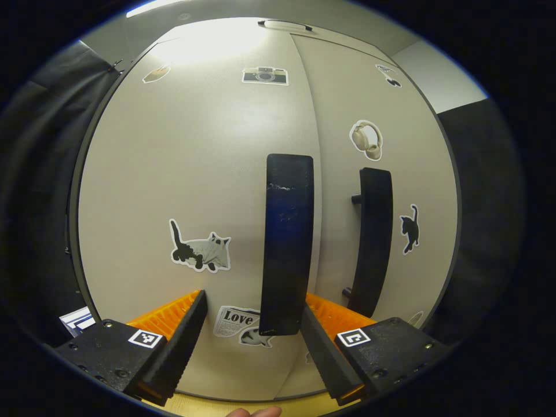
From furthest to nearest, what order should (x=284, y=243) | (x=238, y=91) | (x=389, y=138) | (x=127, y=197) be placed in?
(x=389, y=138) > (x=238, y=91) > (x=127, y=197) > (x=284, y=243)

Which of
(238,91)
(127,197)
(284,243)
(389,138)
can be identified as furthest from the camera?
(389,138)

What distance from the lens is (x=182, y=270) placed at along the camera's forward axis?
0.438 feet

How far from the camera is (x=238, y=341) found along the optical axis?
13.4 cm

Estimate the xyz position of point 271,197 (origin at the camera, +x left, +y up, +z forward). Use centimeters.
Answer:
(0.3, 0.7, 10.5)

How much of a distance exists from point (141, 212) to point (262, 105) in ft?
0.525

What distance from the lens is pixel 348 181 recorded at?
16.3 cm

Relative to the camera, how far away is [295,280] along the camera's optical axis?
10.4 cm

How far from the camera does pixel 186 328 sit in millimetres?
76

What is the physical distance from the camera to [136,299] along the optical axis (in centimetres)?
12.3

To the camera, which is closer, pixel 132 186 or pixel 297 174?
pixel 297 174

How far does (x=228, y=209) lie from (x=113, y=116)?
0.205 meters

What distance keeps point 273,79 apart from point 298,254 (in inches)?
7.90

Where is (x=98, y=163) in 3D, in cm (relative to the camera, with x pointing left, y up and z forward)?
(19.4, 6.0, 12.5)

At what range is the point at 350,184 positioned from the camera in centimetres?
16.3

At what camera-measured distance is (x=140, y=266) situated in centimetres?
12.8

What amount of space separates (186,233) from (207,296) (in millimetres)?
66

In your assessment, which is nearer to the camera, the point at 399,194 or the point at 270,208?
the point at 270,208

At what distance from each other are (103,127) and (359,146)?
297 millimetres

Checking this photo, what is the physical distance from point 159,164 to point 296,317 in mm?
178

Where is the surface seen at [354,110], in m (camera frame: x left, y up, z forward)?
(-0.094, 0.126, 0.173)

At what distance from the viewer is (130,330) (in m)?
0.046

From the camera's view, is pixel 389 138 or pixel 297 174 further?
pixel 389 138
